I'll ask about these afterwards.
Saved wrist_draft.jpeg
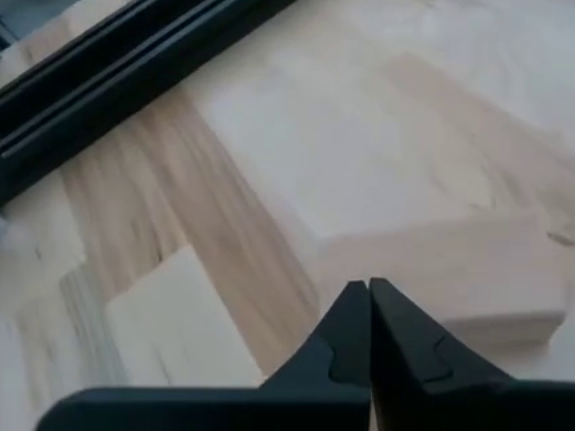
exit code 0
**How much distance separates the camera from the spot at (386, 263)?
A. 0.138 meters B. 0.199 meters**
A. 0.138 meters

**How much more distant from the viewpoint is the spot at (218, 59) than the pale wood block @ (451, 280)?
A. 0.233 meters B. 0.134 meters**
B. 0.134 meters

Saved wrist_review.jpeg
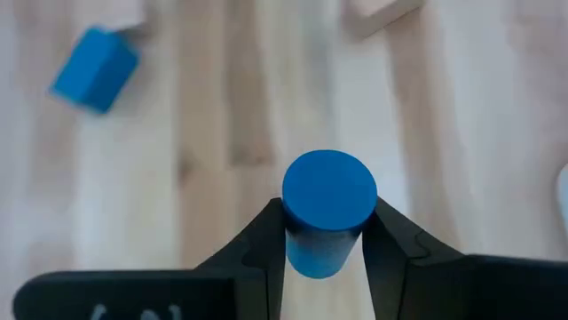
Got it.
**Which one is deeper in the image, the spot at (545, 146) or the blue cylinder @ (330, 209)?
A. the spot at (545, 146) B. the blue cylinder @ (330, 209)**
A. the spot at (545, 146)

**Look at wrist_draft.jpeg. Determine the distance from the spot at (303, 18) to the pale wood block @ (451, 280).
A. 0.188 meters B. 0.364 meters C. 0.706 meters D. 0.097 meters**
A. 0.188 meters

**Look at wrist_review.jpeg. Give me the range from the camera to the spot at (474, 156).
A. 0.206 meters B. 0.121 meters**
A. 0.206 meters

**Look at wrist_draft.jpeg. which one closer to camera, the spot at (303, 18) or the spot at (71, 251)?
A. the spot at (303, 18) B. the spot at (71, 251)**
B. the spot at (71, 251)

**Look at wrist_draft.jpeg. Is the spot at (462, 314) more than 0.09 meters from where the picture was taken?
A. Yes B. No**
A. Yes

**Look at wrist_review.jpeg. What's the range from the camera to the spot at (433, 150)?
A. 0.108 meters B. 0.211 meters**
B. 0.211 meters

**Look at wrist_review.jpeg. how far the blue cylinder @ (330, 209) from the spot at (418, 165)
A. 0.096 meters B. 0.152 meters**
B. 0.152 meters

